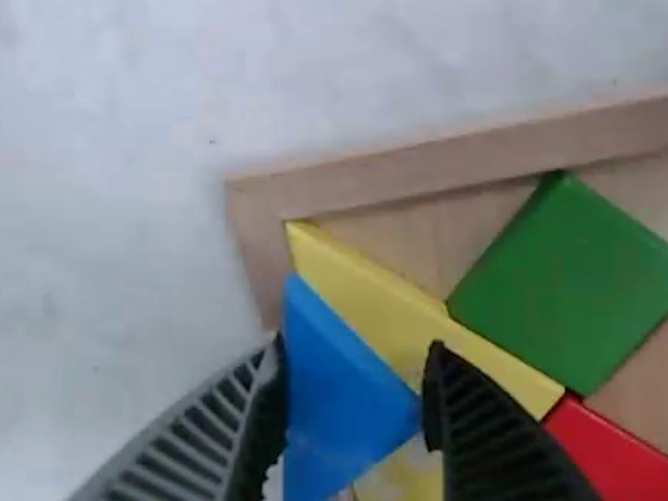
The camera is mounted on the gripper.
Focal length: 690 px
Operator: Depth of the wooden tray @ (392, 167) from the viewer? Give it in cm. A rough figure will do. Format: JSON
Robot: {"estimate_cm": 13}
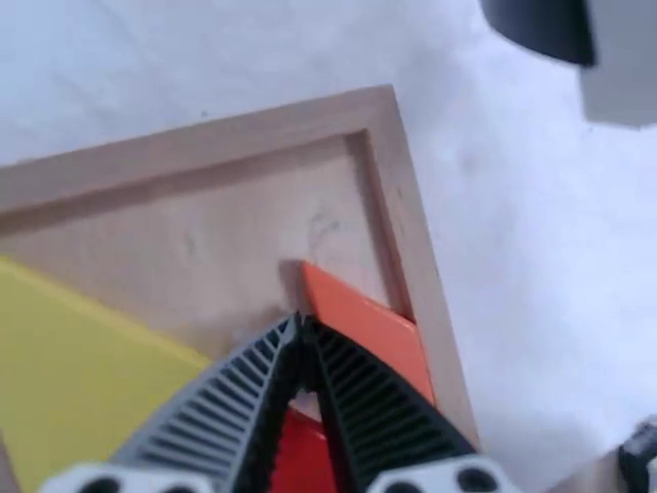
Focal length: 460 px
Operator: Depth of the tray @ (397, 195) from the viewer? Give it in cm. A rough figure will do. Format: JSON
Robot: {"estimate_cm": 12}
